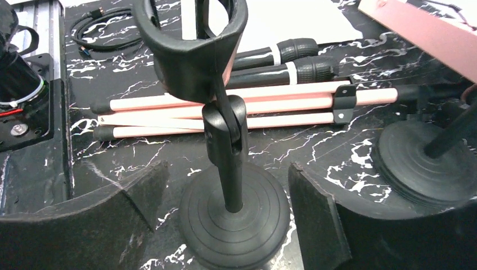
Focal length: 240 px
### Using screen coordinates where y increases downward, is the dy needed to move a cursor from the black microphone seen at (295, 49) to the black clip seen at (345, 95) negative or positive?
Positive

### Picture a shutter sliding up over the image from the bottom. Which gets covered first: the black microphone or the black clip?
The black clip

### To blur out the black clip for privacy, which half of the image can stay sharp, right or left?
Left

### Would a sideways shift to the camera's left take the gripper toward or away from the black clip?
Away from

